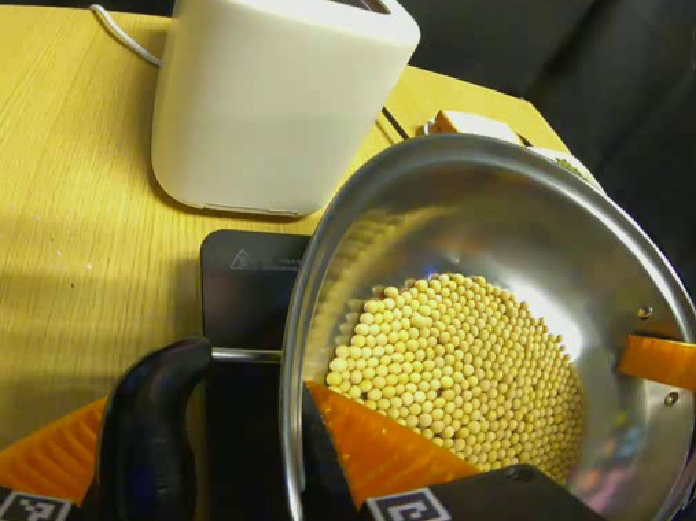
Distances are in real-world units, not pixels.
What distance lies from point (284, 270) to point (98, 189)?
0.14m

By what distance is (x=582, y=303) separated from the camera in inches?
10.32

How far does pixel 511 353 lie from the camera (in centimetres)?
23.0

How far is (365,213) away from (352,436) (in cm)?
10.3

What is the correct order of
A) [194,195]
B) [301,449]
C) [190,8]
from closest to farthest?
[301,449] < [190,8] < [194,195]

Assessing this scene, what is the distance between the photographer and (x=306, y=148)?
0.782 feet

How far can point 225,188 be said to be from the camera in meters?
0.25

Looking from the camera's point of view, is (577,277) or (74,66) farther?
(74,66)

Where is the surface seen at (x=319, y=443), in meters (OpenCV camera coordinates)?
(-0.004, 0.052, 0.103)

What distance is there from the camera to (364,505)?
0.08 metres

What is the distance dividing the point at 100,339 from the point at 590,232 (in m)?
0.29

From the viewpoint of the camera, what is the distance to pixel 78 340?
0.631 feet

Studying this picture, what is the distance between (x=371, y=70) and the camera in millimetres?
201

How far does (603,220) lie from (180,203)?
0.28 m

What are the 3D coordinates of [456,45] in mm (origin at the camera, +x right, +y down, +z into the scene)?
(219, -416, 696)

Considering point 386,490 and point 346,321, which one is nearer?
point 386,490

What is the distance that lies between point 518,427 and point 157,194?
270 mm

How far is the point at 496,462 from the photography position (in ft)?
0.60

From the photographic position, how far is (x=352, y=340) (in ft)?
0.64

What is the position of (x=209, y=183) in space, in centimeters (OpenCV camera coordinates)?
(-8.0, -5.1, 24.6)

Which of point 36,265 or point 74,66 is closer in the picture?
point 36,265

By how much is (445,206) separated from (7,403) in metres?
0.24

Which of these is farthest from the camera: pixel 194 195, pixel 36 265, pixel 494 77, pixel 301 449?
pixel 494 77
